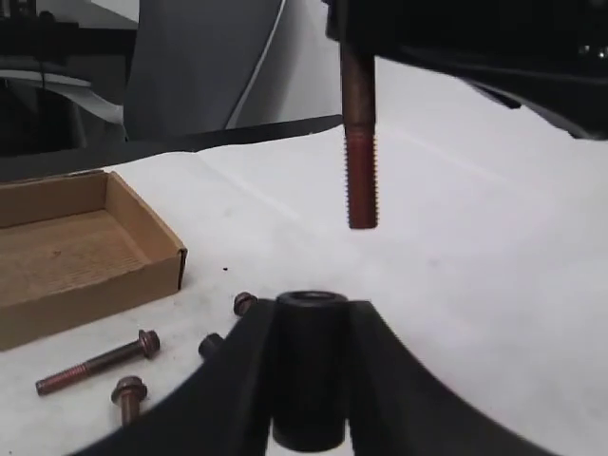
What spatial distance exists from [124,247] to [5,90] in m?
2.44

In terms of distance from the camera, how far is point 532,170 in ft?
2.35

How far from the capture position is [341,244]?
491 mm

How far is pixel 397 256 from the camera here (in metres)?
0.49

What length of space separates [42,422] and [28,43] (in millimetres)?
1145

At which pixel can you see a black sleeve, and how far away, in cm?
(309, 379), 10.3 cm

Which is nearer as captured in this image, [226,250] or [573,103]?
[573,103]

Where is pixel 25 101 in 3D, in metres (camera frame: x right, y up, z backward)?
(-1.327, 0.505, -2.247)

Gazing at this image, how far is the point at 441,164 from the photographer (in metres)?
0.76

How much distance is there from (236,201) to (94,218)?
149mm

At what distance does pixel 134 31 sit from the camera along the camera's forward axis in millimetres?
1322

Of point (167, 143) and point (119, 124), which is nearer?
point (167, 143)

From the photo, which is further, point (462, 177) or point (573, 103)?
point (462, 177)

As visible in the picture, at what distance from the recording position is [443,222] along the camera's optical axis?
576 mm

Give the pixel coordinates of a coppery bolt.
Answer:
(360, 143)

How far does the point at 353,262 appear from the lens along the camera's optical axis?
464 millimetres

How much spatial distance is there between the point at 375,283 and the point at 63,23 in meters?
1.15

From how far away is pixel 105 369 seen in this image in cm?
30.5

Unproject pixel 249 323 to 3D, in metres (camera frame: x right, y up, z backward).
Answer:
(-0.012, -0.025, -0.100)
